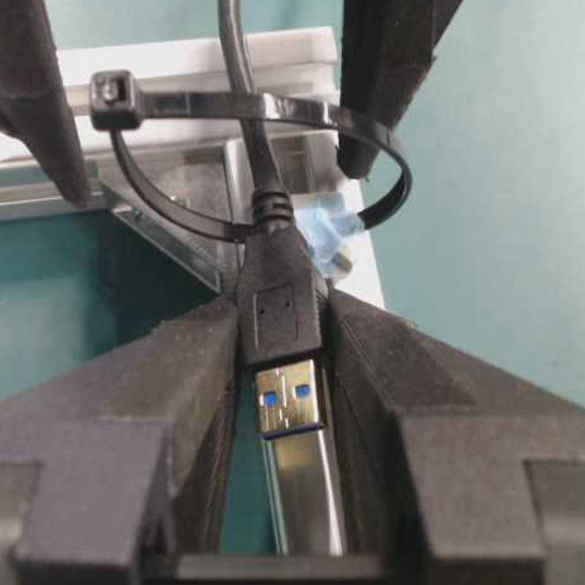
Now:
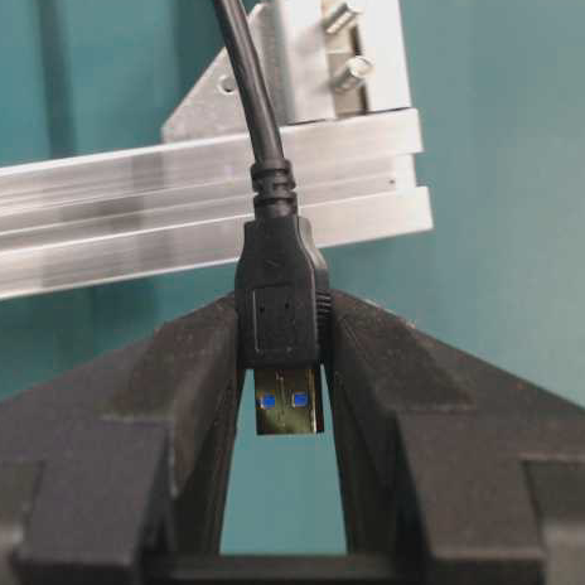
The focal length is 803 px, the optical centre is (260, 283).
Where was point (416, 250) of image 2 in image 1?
out of view
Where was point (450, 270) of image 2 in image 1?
out of view
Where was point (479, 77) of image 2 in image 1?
out of view
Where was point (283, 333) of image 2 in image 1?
moved
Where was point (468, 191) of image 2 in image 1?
out of view
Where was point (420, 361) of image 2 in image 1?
on the gripper
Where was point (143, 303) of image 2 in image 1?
out of view
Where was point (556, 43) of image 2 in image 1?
out of view
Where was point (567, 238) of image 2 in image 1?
out of view
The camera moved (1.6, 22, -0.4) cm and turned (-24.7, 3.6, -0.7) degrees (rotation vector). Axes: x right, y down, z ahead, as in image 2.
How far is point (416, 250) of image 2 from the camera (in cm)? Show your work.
Same point in image 1: out of view, so can't triangulate
Estimated depth ≈ 21.2 cm
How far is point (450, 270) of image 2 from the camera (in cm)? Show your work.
Same point in image 1: out of view, so can't triangulate
Estimated depth ≈ 21.3 cm
